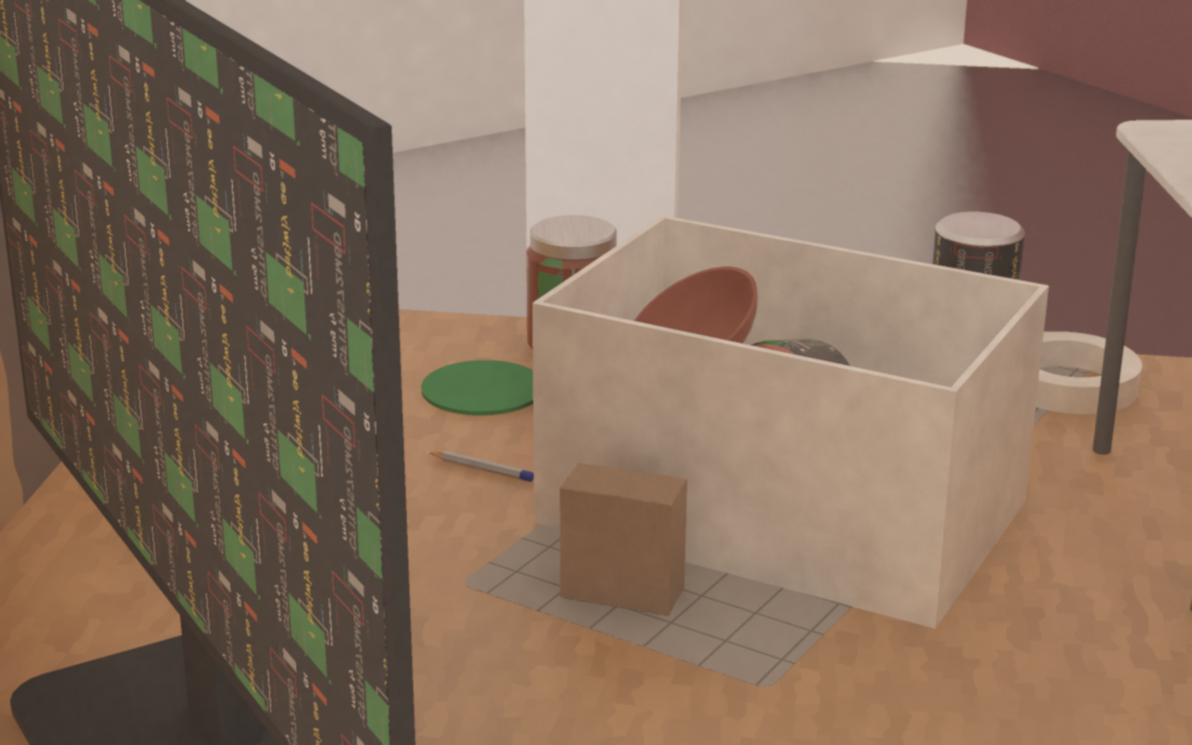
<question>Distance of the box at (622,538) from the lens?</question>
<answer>1.30 metres, roughly.</answer>
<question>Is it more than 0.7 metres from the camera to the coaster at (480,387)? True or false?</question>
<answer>True.</answer>
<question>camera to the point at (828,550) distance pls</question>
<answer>Somewhere near 1.32 metres.</answer>
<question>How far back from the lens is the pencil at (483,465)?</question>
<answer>1.50 metres from the camera.</answer>
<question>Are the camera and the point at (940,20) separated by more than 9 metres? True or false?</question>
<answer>False.</answer>
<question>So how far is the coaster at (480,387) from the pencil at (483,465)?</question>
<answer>About 0.14 metres apart.</answer>
